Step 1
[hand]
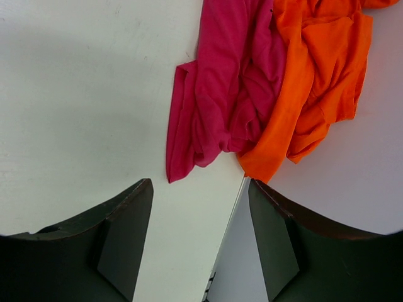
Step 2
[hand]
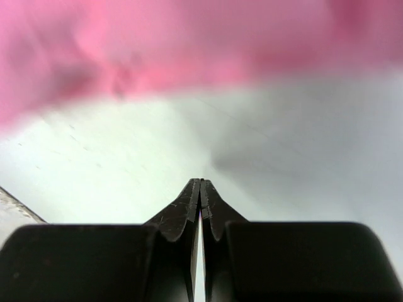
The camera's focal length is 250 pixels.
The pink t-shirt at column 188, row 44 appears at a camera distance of 4.6 inches.
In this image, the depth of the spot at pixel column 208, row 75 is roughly 4.9 inches.
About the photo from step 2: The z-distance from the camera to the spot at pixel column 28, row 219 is 11.2 inches.
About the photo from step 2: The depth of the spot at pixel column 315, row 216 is 6.7 inches.
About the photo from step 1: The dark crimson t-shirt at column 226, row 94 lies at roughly 12.5 inches from the camera.
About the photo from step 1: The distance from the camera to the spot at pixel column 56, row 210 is 9.8 inches.
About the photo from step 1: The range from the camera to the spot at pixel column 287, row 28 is 11.1 inches.
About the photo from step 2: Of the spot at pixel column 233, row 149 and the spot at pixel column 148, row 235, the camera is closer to the spot at pixel column 148, row 235.
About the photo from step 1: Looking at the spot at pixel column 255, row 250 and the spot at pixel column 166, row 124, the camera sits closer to the spot at pixel column 166, row 124.
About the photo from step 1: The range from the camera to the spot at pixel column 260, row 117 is 12.6 inches.
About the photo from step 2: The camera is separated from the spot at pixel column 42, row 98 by 6.4 inches.
